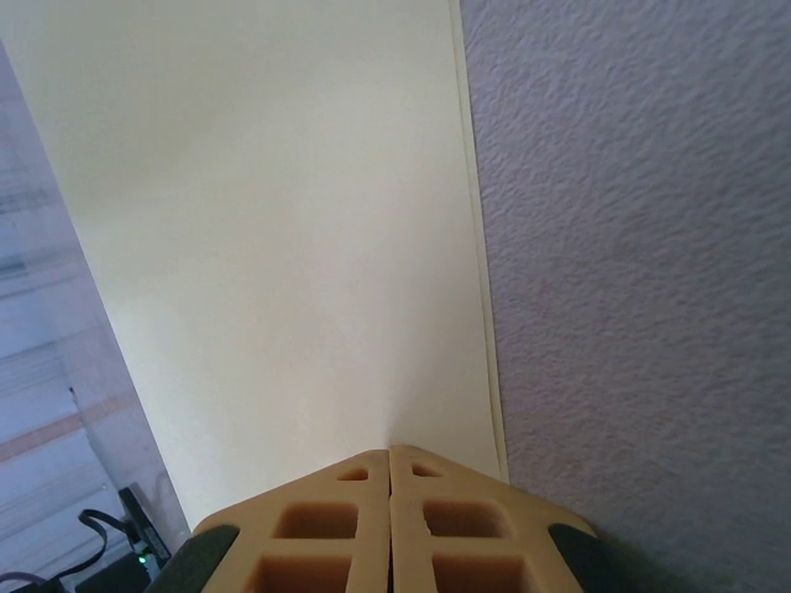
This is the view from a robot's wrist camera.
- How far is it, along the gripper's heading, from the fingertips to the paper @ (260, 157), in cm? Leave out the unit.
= 2.2
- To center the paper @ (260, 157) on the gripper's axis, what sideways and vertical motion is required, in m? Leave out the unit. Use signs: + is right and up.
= [-0.025, 0.055]
